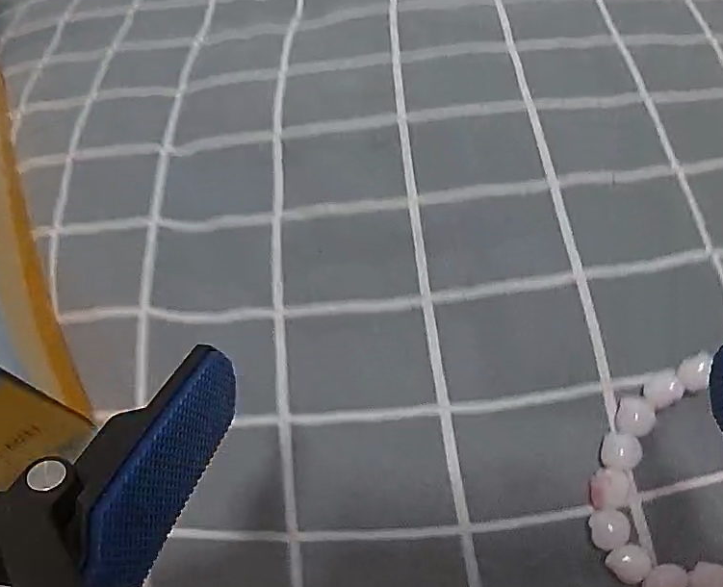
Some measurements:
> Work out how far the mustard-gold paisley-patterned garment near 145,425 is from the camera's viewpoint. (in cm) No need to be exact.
I don't see the mustard-gold paisley-patterned garment anywhere in the frame.
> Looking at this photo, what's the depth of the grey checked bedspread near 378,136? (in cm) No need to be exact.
It's 22 centimeters away.
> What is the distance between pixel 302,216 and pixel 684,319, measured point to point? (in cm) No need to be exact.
It comes to 13 centimeters.
